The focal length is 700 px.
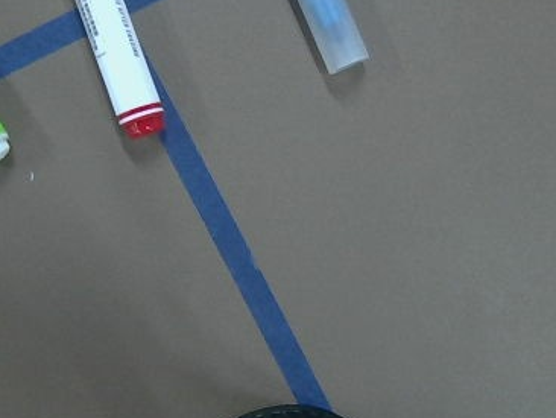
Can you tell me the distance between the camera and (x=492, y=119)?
0.853 ft

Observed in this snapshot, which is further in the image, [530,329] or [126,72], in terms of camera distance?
[530,329]

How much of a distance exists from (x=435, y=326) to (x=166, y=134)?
120 millimetres

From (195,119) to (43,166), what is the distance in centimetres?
5.5

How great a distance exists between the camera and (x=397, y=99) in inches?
10.09

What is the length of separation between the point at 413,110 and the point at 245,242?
78 mm

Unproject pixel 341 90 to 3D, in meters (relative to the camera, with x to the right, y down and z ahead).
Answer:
(0.023, -0.043, 0.255)

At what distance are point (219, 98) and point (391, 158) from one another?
6.6 cm

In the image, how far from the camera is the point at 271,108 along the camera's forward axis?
253 mm

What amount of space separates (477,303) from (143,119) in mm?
138

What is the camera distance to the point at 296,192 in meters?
0.25

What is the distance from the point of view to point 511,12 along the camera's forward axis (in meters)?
0.26

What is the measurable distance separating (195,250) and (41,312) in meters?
0.06

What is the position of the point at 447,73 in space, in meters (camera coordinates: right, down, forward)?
(0.063, -0.050, 0.258)

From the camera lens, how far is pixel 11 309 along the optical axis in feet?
0.81

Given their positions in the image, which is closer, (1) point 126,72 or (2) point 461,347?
(1) point 126,72

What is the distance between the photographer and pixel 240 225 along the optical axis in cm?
25.3

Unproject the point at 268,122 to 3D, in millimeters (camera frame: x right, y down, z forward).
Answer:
(-4, -31, 253)

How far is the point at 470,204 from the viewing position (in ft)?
0.85

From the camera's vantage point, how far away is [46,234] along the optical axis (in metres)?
0.25
